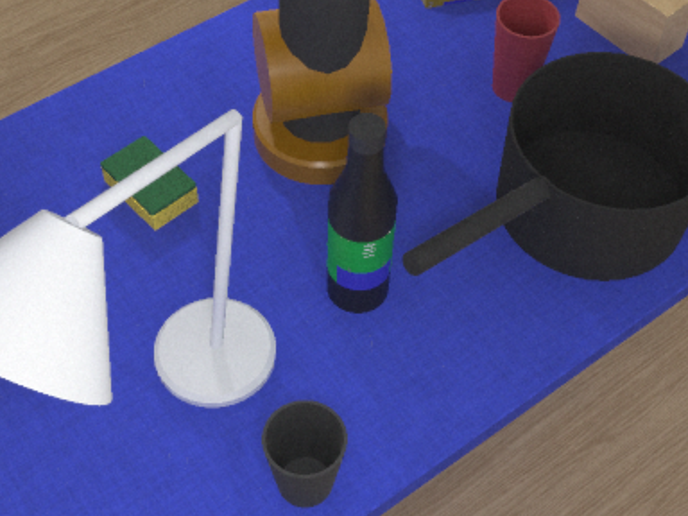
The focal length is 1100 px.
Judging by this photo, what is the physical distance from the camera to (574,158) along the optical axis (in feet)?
3.796

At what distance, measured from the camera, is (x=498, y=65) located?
1172 millimetres

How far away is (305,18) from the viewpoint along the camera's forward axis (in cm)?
96.9

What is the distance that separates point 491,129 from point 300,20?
0.296 m

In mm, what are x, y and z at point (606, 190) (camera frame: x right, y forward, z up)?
(271, 1133, 69)

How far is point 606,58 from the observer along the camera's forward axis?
1094 millimetres

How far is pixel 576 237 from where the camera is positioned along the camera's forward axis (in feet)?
3.361

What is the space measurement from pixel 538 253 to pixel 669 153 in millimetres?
189

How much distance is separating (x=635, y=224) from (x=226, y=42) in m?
0.519

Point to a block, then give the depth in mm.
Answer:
[636, 2], 1198 mm

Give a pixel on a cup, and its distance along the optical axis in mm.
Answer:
(518, 49), 1132 mm

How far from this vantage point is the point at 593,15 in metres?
1.261

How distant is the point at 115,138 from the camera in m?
1.163

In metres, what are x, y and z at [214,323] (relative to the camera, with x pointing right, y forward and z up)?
(-0.116, 0.975, -0.058)

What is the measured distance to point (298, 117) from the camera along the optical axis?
1.069 m

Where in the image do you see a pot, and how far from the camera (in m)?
[597, 156], 1.159 m
